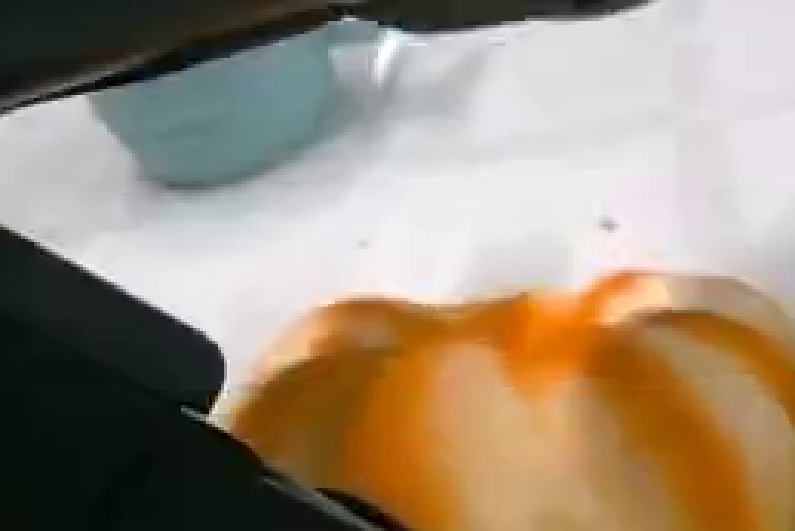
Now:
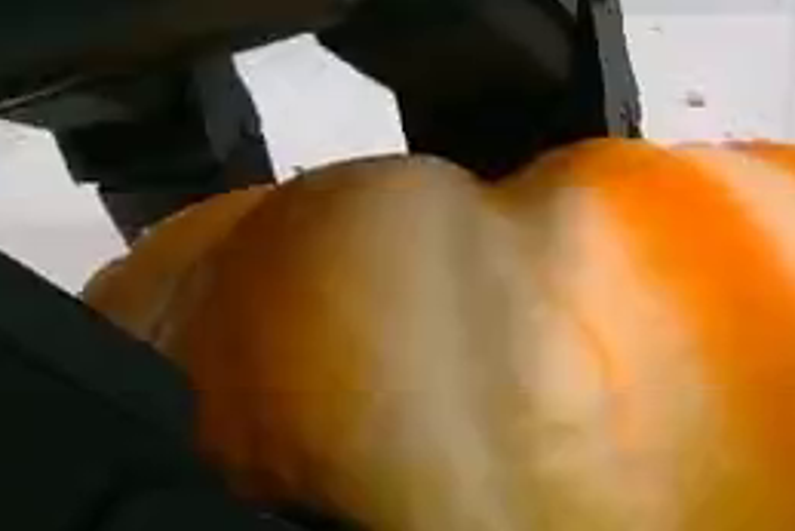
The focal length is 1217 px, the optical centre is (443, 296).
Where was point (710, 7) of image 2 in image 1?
[607, 138]
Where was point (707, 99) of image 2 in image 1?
[619, 221]
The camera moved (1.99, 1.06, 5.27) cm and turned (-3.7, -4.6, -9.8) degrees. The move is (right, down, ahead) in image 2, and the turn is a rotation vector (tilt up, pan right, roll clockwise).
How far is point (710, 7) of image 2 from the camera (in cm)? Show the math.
Same point in image 1: (607, 138)
Lens distortion: small
Corrected for the turn = (607, 138) rotated by (3.7, 4.6, 9.8) degrees = (742, 94)
Shift in y = 94 − 7 = 87 px
Pixels from centre = 94 − 296 = -202 px
Depth = (focal length × move down − pixels from centre × move ahead) ÷ shift = (1217 × 1.06 − (-202) × 5.27) ÷ 87 = (1290.02 − (-1064.54)) ÷ 87 = 2354.56 ÷ 87 = 27.1 cm
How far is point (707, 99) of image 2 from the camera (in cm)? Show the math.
Same point in image 1: (619, 221)
Lens distortion: small
Corrected for the turn = (619, 221) rotated by (3.7, 4.6, 9.8) degrees = (738, 181)
Shift in y = 181 − 99 = 82 px
Pixels from centre = 181 − 296 = -115 px
Depth = (focal length × move down − pixels from centre × move ahead) ÷ shift = (1217 × 1.06 − (-115) × 5.27) ÷ 82 = (1290.02 − (-606.05)) ÷ 82 = 1896.07 ÷ 82 = 23.1 cm
